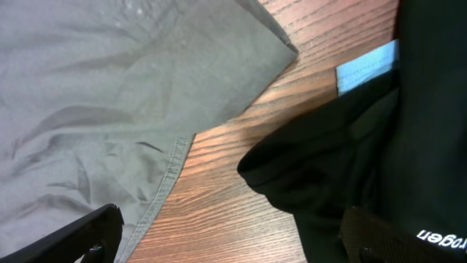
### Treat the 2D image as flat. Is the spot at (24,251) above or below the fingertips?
below

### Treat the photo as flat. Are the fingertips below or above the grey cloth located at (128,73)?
below

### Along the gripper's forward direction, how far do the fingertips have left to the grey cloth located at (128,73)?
14.9 centimetres

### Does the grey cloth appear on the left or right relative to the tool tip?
left

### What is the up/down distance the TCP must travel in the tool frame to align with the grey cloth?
up 2.8 centimetres

